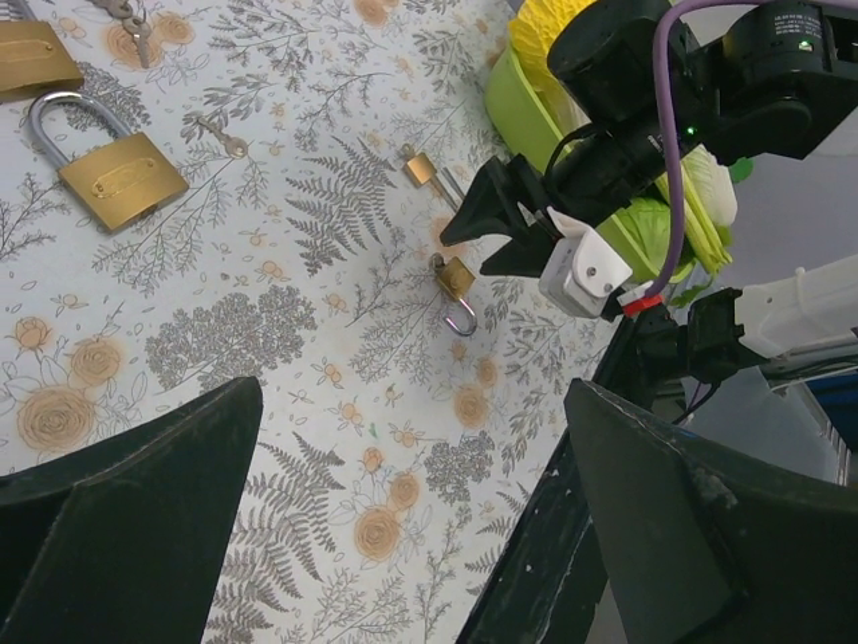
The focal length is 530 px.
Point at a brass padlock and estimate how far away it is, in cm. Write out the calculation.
Location: (124, 180)
Opposite edges: (47, 94), (151, 211)
Size in the image = √((151 − 47)² + (211 − 94)²) = 157 px
True size ≈ 10.6 cm
Depth = focal length × true size ÷ size in the image = 530 × 10.6 ÷ 157 = 35.8 cm
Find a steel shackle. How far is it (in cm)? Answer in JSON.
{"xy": [51, 99], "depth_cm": 35.9}
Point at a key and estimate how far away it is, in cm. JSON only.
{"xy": [236, 146], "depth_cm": 43.3}
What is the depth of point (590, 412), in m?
0.130
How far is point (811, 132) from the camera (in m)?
0.310
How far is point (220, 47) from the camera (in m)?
0.449
